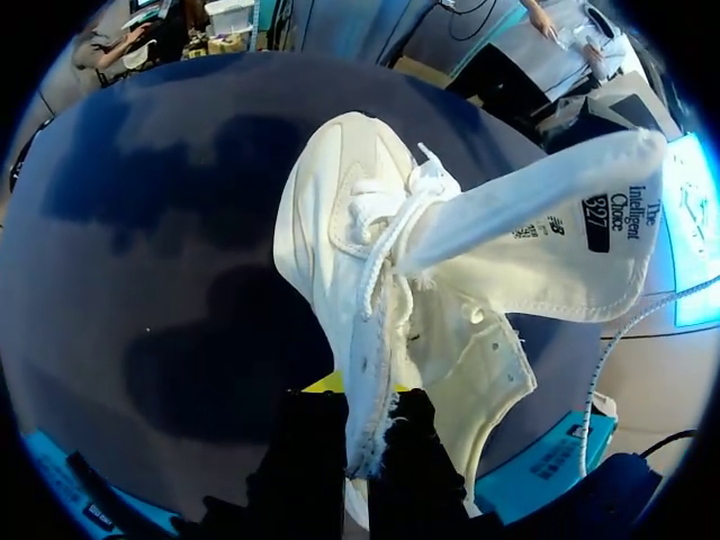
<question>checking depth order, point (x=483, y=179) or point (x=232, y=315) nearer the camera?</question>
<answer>point (x=232, y=315)</answer>
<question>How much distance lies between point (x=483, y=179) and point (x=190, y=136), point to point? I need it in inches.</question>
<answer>14.9 inches</answer>
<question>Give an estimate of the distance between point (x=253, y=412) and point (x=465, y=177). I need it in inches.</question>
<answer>14.1 inches</answer>
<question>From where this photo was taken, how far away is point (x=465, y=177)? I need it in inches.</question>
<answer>10.8 inches</answer>
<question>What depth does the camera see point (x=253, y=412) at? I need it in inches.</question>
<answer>6.6 inches</answer>
